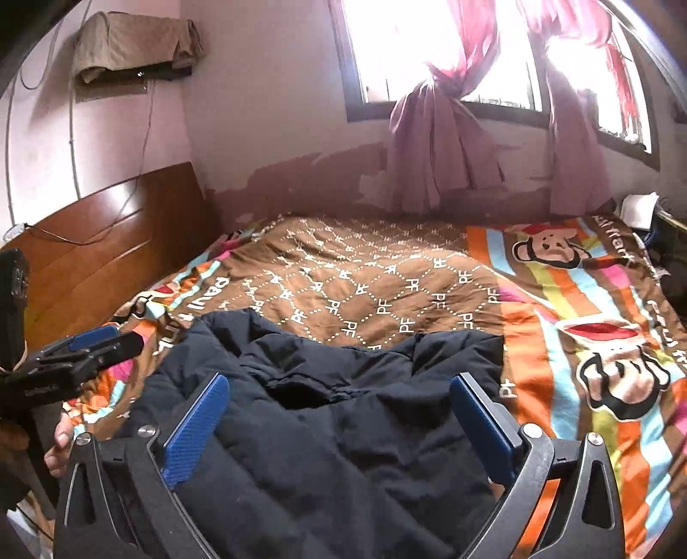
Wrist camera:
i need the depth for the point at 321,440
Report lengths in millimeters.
About 233 mm
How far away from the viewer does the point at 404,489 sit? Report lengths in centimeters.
About 18.6 cm
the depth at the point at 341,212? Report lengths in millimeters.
About 1174 mm
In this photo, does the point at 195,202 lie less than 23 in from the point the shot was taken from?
No
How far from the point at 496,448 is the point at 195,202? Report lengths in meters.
About 1.498 m
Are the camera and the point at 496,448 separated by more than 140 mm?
No
